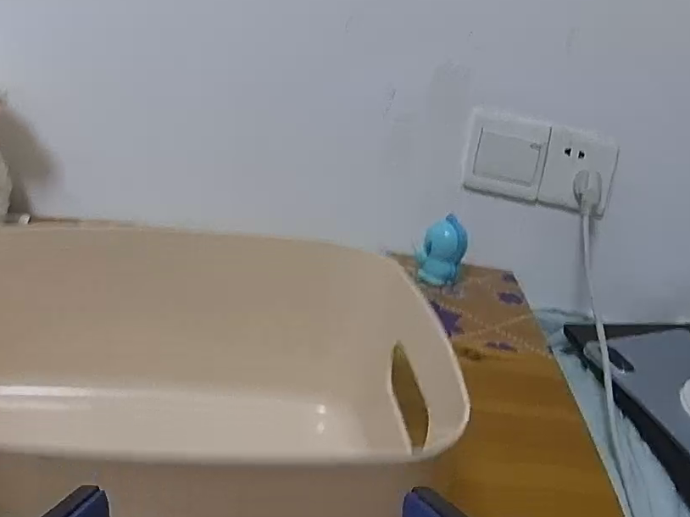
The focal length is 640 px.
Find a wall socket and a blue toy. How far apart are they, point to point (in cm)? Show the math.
Wall socket: pixel (572, 148), depth ≈ 60.6 cm
Blue toy: pixel (445, 241), depth ≈ 60.3 cm
Offset in the image plane ≈ 19.3 cm
Depth offset = 60.6 - 60.3 = 0.3 cm
Straight-line distance = √(offset in the image plane² + depth offset²) = √(19.3² + 0.3²) = 19.3 cm
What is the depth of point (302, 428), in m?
0.40
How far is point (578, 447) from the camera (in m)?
0.41
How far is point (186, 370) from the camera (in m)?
0.41
